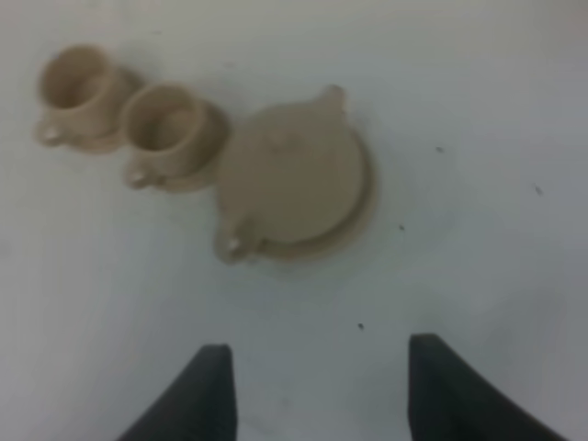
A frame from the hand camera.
Is the target, the cups @ (78, 82), left or right of where the fingers are?
From the hand's current position, the cups @ (78, 82) are to the left.
Determine if the end effector, advanced 5 inches along its pointing direction, would still be short of the cups @ (78, 82). (yes/no)
yes
how far ahead of the gripper tips is the teapot @ (294, 174) along its axis
Ignoring sideways offset, the teapot @ (294, 174) is ahead of the fingertips along the gripper's axis by 8.2 inches.
